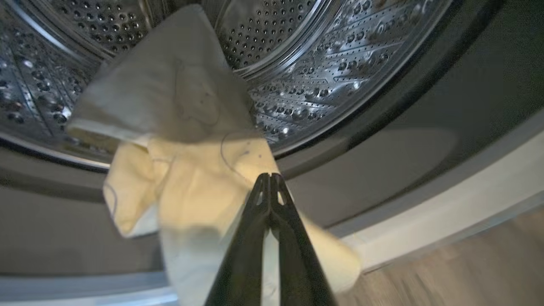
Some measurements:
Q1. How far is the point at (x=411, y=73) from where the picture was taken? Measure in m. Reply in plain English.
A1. Measured from the camera, the point at (x=411, y=73) is 0.136 metres away.

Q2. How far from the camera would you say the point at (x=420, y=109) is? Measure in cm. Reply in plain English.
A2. Looking through the camera, the point at (x=420, y=109) is about 13.0 centimetres away.

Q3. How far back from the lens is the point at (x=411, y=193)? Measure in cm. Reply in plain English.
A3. The range from the camera to the point at (x=411, y=193) is 12.3 centimetres.

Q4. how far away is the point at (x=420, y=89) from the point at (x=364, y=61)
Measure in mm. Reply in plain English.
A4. The vector from the point at (x=364, y=61) to the point at (x=420, y=89) has a length of 181 millimetres.

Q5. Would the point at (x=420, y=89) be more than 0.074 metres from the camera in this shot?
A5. Yes.

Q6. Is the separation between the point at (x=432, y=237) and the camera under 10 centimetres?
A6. No.

